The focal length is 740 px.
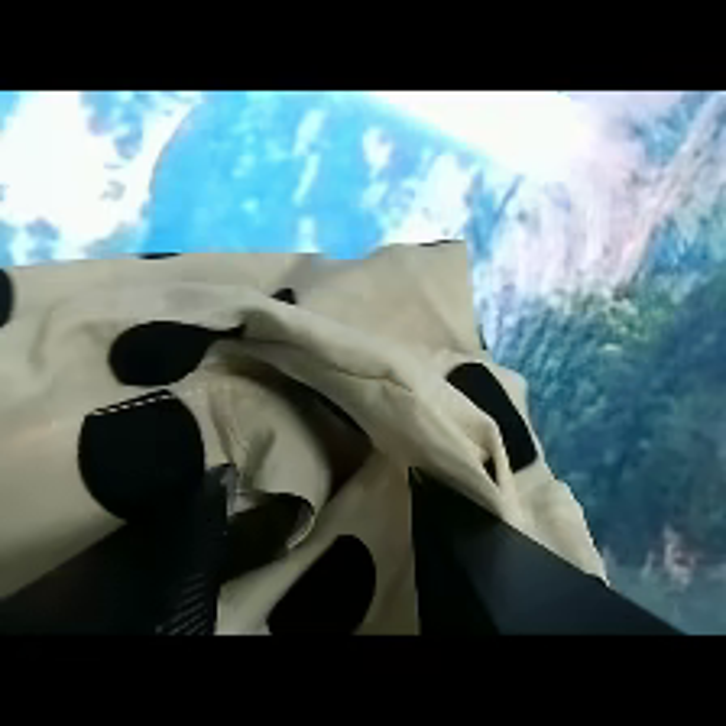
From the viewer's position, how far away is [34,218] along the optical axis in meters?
0.180

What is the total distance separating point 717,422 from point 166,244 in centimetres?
17.6

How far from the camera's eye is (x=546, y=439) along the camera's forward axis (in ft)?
0.724

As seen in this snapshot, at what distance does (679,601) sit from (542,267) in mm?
120

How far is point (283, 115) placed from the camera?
18.9cm

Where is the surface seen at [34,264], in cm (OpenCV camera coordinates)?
(-6.7, -3.3, 17.9)

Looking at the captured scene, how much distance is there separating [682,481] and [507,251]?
95mm

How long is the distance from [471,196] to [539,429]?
0.071m

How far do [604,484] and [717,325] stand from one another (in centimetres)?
5.9

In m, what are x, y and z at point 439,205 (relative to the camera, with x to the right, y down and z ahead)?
(0.034, -0.054, 0.202)

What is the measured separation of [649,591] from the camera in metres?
0.239

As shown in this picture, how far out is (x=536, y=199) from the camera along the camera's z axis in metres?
0.208

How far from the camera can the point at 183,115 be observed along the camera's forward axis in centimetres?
18.4

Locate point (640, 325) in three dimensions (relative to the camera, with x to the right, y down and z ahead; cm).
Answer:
(9.7, -2.3, 22.2)

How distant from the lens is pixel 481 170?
0.203 meters

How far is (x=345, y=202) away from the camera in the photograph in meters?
0.196

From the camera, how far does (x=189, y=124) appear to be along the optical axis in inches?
7.27
